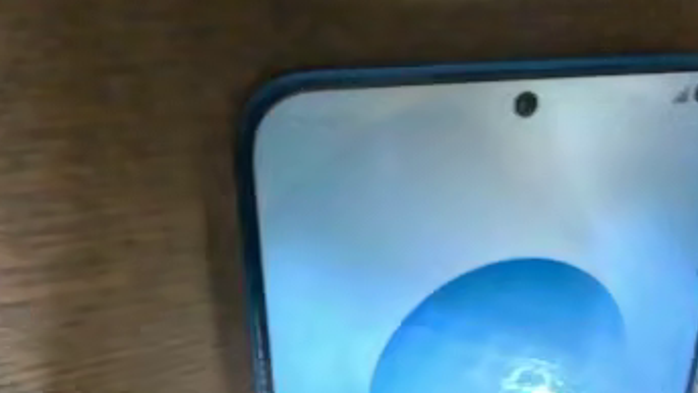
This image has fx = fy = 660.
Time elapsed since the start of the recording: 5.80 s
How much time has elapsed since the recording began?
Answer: The elapsed time since the start of the recording is 5.80 s.
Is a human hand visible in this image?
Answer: No, none is visible.
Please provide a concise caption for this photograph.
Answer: Smartphone on a brown wooden surface
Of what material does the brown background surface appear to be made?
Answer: Apparently wood
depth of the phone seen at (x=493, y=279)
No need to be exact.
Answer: Roughly 9 cm.
